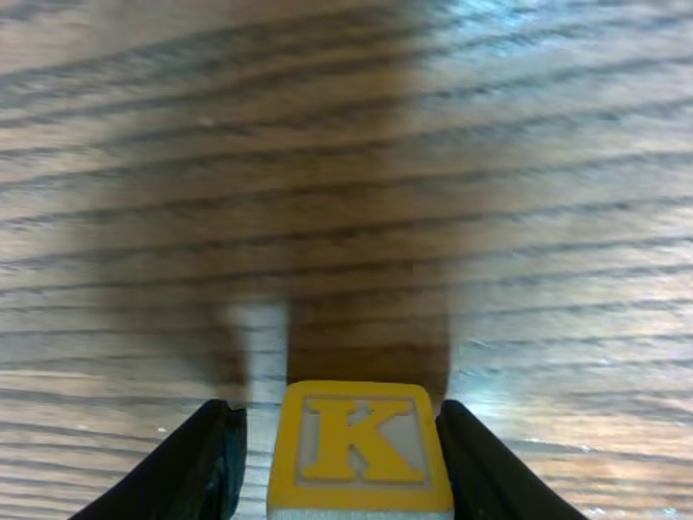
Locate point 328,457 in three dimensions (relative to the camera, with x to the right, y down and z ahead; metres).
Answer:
(-0.003, 0.032, 0.076)

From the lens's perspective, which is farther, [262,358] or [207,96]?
[262,358]

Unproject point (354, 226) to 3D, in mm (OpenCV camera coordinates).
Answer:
(1, -6, 85)

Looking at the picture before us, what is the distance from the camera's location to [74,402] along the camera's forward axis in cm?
10.2

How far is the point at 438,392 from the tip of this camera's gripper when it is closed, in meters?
0.026

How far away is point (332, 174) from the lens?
0.268 ft

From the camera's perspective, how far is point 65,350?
9.7 cm

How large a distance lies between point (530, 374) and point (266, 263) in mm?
59

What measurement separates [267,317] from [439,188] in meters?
0.041

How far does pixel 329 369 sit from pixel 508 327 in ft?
0.121

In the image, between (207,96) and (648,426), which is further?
(648,426)

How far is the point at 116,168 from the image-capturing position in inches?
3.20

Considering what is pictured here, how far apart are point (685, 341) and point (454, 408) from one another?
4.8 cm

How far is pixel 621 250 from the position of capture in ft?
0.286

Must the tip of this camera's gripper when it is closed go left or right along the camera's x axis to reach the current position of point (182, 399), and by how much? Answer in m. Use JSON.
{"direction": "left", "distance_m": 0.030}

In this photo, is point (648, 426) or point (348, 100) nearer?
point (348, 100)

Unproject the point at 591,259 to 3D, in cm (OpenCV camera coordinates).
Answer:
(4.5, 0.0, 8.8)

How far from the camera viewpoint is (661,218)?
85 mm

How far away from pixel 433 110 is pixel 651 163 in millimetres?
38

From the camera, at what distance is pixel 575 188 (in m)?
0.083

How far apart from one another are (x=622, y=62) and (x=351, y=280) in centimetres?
5.7

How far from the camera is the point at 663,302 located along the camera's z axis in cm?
9.1

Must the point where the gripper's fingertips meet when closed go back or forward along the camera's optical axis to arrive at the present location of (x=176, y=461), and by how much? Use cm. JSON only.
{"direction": "back", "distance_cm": 2.8}

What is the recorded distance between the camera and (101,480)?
4.41 inches

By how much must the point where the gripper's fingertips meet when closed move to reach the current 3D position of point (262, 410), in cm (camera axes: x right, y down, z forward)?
(-1.3, -0.1, 0.8)
